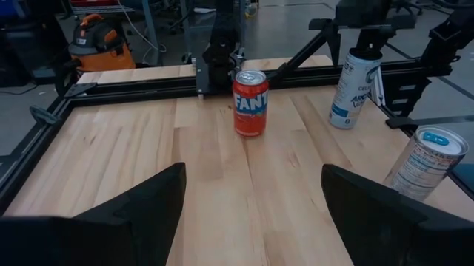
I need to center on the white-and-blue can at 361,66. Shift left or right?
A) left B) right
Answer: B) right
How far is the orange can at 250,82 from where the picture was taken?
A) 78.8 centimeters B) 41.4 centimeters
Answer: B) 41.4 centimeters
Say how far the tool tip is from the silver-grey can at 437,148.
A) 5.7 centimeters B) 27.3 centimeters C) 9.6 centimeters D) 16.2 centimeters
Answer: B) 27.3 centimeters
Teleop check — nudging the hand 70 centimeters forward, would it still be short of the white-and-blue can at 361,66?
A) Yes B) No
Answer: B) No
Given the wrist camera frame, should the end effector be moved up or down to point directly at the white-and-blue can at 361,66?
A) up B) down
Answer: A) up
